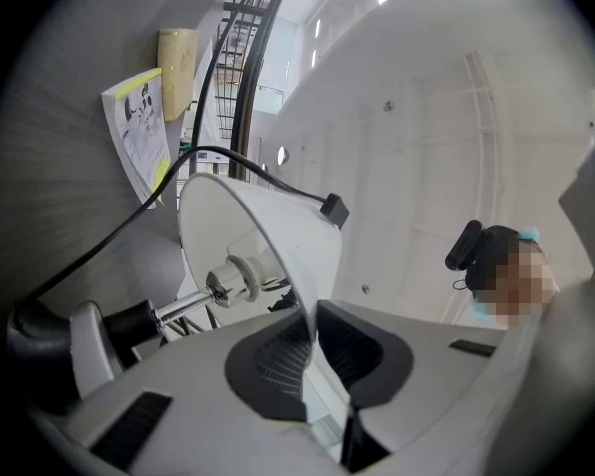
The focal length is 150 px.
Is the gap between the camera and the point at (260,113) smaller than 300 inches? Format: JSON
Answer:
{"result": true}
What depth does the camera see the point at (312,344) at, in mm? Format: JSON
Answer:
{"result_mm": 94}
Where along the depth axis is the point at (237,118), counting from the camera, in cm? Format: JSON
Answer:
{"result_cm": 61.1}
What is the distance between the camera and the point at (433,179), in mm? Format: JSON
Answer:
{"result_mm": 1567}
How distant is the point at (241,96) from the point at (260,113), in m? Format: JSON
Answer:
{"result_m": 5.537}
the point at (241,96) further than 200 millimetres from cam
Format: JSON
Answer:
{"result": true}
